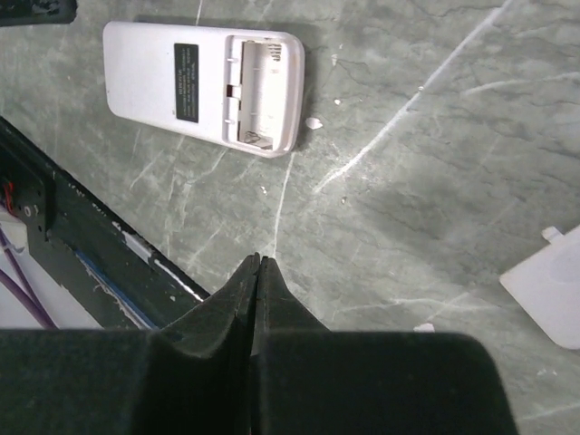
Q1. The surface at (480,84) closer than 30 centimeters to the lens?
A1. Yes

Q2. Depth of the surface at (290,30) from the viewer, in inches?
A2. 6.9 inches

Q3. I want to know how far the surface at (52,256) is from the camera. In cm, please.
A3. 37.9 centimeters

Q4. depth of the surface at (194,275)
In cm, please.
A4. 26.3 centimeters

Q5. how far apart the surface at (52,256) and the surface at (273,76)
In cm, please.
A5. 32.3 centimeters

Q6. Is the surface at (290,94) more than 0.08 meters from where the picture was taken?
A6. Yes

